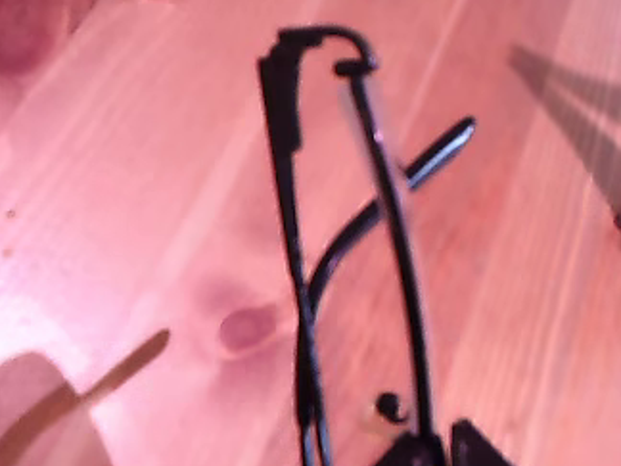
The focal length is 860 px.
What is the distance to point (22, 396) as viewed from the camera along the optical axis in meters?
0.197

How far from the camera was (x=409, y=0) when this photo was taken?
0.293 meters

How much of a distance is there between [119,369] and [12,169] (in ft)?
0.171

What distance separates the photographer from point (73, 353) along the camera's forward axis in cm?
20.5

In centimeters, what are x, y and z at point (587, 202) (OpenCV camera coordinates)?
(10.3, -1.2, 31.4)

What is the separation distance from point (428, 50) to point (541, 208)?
0.068 metres

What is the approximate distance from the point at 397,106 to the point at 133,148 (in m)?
0.090

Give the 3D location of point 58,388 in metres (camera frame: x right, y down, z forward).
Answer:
(-0.056, 0.035, 0.201)

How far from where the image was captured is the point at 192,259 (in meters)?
0.227

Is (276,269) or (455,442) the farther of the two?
(276,269)

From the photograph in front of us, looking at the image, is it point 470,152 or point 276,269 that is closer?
point 276,269

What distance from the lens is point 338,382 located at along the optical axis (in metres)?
0.238

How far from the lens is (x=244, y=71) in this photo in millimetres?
251

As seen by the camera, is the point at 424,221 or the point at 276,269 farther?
the point at 424,221

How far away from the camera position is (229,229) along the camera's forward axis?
0.234m

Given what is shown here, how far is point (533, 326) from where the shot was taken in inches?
11.11

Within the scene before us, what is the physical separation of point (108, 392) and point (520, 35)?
0.660 feet

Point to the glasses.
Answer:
[355,229]
